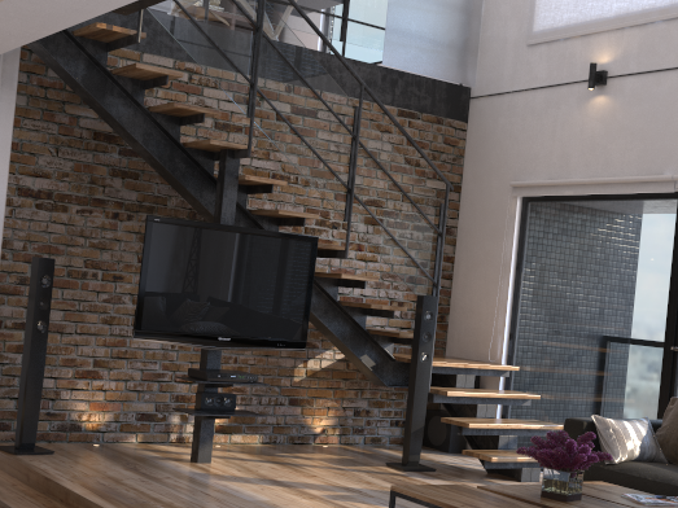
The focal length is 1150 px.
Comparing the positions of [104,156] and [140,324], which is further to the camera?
[104,156]

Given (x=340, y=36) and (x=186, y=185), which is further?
(x=340, y=36)

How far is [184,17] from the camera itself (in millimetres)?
7006

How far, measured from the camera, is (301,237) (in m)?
7.47

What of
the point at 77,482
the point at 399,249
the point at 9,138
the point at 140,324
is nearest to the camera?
the point at 77,482

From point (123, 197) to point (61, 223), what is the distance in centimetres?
47

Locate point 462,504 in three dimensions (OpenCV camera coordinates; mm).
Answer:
(494, 1007, 4563)

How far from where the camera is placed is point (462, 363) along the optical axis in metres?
8.32

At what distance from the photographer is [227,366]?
27.2 feet

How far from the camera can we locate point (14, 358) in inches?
294

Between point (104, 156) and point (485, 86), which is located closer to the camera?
point (104, 156)

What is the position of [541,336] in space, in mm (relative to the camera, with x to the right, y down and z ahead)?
(1517, 617, 8548)

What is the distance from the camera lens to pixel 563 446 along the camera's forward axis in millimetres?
4952

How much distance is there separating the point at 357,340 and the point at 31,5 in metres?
4.09

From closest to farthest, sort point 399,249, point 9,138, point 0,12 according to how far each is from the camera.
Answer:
point 0,12 → point 9,138 → point 399,249

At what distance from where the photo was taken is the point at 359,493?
22.0ft

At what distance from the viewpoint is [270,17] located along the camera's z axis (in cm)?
732

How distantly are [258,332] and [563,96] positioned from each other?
2.99m

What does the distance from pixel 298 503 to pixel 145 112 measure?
2725 mm

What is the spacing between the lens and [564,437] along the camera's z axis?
16.3ft

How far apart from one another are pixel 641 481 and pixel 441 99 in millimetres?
4210

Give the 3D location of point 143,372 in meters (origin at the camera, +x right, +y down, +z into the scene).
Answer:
(-1.34, 0.82, 7.94)

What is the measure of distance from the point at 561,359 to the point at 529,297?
601 millimetres
